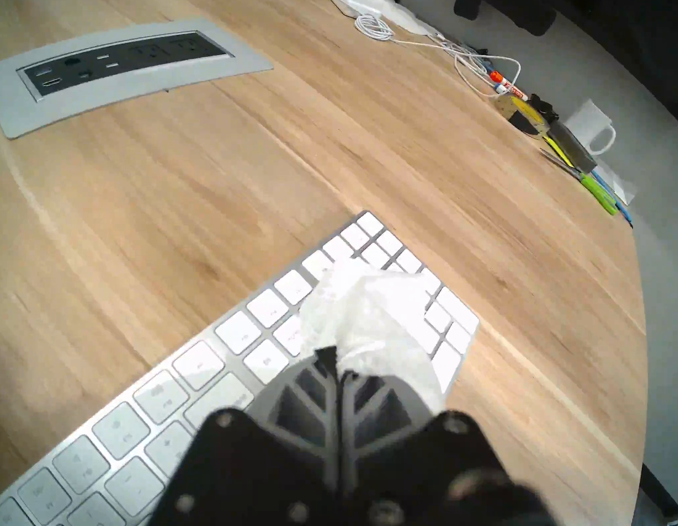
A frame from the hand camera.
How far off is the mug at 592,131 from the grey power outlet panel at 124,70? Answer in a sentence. The segment joining the grey power outlet panel at 124,70 and the mug at 592,131 has a length of 85.7 cm.
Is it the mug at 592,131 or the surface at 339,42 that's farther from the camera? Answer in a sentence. Comparing the surface at 339,42 and the mug at 592,131, the more distant object is the mug at 592,131.
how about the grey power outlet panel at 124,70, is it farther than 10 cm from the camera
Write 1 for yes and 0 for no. 1
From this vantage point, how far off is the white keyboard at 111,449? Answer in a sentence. The camera's distance to the white keyboard at 111,449 comes out to 10.1 cm.
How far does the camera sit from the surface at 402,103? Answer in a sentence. The camera is separated from the surface at 402,103 by 39.2 cm.
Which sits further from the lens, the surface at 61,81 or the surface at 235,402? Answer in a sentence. Between the surface at 235,402 and the surface at 61,81, the greater distance from the camera belongs to the surface at 61,81.
